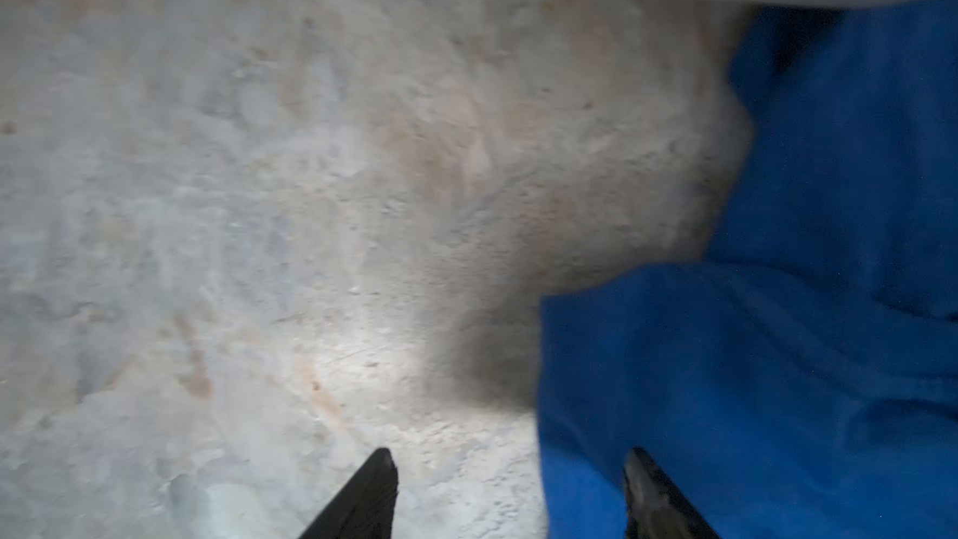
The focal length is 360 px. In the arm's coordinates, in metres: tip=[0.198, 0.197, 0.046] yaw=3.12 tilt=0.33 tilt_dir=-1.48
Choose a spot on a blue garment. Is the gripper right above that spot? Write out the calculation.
Blue garment: pixel (845, 306)
Spot straight below the gripper: (502, 392)
Gap right in the image ≈ 0.102 m
Gap up in the image ≈ 0.035 m
Image right, in the arm's axes = (cos(yaw), sin(yaw)) = (cos(3.12), sin(3.12)) = (-1.000, 0.022)
Image up, in the arm's axes = (-sin(yaw), cos(yaw)) = (-0.022, -1.000)
Move = gap right × image right + gap up × image up = 0.102 × (-1.000, 0.022) + 0.035 × (-0.022, -1.000) = (-0.103, -0.033) m
Goal = tip + move = (0.198, 0.197) + (-0.103, -0.033) = (0.095, 0.164) m
Length of the move = √((-0.103)² + (-0.033)²) = 0.108 m
Lined up (within 0.02 m)? 0.108 ≥ 0.02, so no
